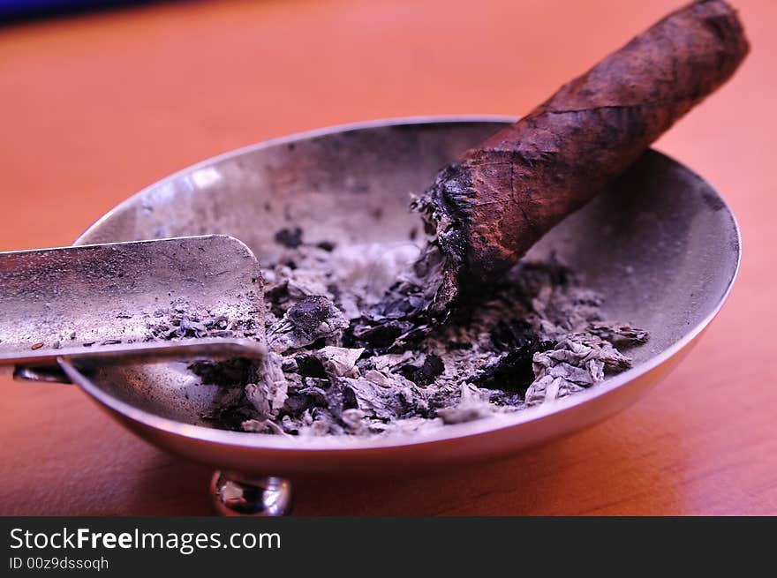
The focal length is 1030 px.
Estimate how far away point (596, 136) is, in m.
0.15
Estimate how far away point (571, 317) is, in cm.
15.4
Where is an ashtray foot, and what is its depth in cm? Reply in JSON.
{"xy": [250, 495], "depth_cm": 13.4}
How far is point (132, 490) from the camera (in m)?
0.15
